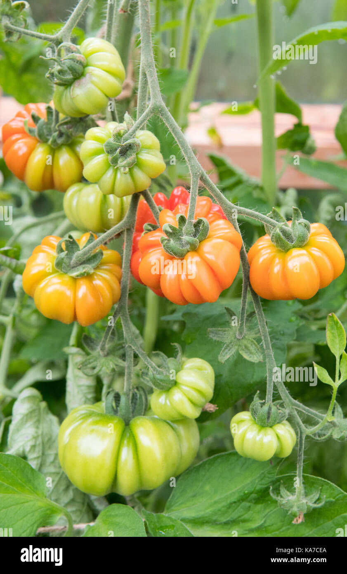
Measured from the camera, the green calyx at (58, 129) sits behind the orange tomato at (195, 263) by 0.078 m.
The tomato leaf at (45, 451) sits 0.529 m from the camera.
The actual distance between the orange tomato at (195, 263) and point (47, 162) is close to 0.144 m.
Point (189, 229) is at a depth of 0.394 m.
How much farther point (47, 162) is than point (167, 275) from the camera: 0.084 m.
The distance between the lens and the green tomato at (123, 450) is 0.444 m.
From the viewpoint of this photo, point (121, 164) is 0.390 m away.
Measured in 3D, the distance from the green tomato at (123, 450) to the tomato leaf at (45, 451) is 0.105 m.
